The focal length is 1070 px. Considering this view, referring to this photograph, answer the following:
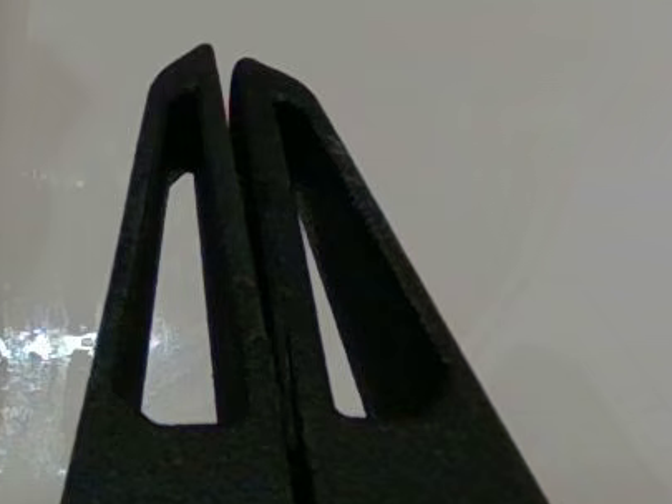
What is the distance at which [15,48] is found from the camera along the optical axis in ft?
0.944

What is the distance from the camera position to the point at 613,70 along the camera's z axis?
0.312 meters

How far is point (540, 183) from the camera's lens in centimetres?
29.0

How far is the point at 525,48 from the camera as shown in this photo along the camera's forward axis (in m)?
0.312

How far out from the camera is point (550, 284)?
0.905 ft

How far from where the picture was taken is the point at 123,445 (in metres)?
0.080

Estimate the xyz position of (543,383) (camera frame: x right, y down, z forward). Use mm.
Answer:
(46, 30, 262)

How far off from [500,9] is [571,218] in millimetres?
70

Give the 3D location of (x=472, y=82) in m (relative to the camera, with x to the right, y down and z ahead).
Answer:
(0.036, -0.048, 0.303)

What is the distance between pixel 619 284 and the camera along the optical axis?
279mm

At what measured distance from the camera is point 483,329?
0.877ft

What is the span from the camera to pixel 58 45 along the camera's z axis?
291 mm

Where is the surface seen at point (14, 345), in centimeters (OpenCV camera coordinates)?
(-7.7, 2.3, 24.9)
